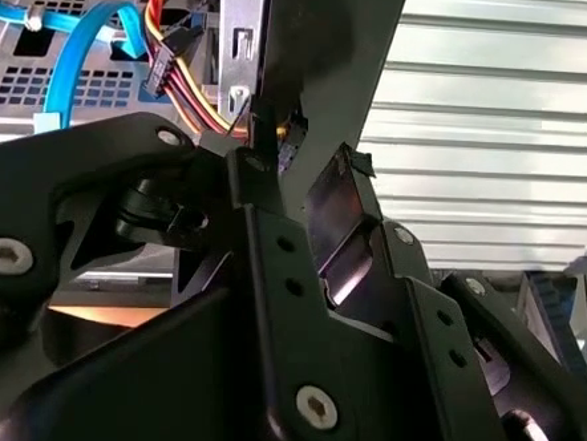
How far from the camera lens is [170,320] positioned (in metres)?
0.075

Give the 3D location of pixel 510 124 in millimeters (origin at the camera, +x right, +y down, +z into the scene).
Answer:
(179, -80, 440)

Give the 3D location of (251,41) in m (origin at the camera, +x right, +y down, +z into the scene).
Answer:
(-0.012, -0.052, 0.150)

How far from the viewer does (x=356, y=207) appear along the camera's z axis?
13.1 centimetres

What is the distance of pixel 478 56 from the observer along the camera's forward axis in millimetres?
377

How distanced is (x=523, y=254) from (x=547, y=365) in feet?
1.845

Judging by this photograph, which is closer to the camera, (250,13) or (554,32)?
(250,13)

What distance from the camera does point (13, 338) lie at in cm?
6.7

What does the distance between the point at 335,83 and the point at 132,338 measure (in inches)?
4.36

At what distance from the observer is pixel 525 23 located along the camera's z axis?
0.355 m

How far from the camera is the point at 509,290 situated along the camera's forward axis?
894 mm

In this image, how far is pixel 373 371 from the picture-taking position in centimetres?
8.6

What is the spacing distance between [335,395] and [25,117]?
19.9cm

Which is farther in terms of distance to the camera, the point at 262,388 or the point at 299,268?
the point at 299,268

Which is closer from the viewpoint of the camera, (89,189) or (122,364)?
(122,364)

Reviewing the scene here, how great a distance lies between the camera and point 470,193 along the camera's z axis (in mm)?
519

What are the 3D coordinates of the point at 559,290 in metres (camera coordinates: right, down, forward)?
(0.356, 0.093, 0.727)

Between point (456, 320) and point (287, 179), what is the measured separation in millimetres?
103

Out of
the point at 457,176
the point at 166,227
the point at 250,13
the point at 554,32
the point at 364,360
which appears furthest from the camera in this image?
the point at 457,176

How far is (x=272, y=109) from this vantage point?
0.474ft

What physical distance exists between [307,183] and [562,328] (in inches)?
22.74

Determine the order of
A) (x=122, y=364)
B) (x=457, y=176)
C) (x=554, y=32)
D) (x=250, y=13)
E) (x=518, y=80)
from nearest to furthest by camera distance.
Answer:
1. (x=122, y=364)
2. (x=250, y=13)
3. (x=554, y=32)
4. (x=518, y=80)
5. (x=457, y=176)

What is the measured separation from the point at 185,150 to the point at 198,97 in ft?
0.167
